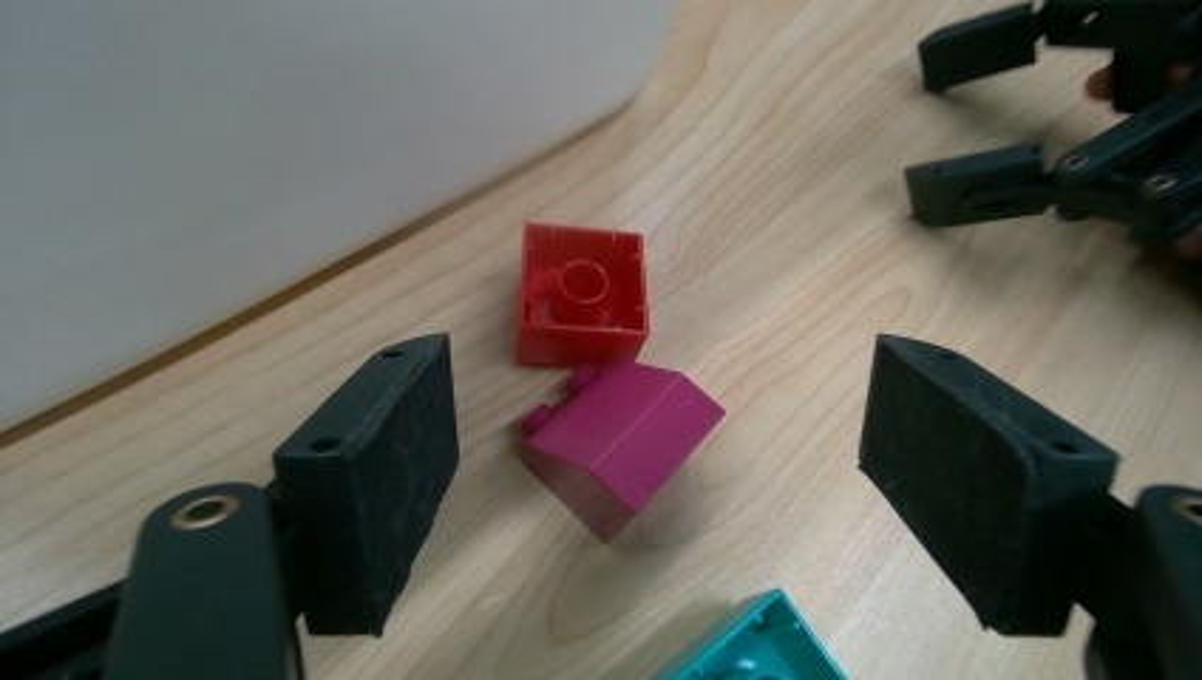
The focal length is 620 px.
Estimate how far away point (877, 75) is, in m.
0.261
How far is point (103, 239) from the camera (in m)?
0.106
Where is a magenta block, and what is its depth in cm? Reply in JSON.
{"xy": [610, 443], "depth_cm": 12.6}
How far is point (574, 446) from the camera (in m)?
0.131
